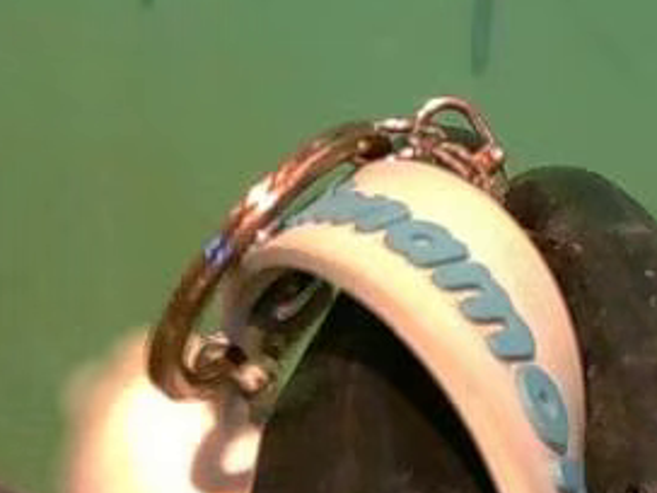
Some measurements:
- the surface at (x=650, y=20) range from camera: 0.21 meters.
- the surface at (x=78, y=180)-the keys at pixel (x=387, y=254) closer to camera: The keys at pixel (x=387, y=254).
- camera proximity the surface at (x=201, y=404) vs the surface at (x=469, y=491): The surface at (x=469, y=491).
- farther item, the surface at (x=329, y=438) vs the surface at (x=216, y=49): The surface at (x=216, y=49).
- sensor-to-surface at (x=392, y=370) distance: 0.07 meters.
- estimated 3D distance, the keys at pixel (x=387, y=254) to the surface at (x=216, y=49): 0.22 meters.
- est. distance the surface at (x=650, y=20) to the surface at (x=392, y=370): 0.17 meters.
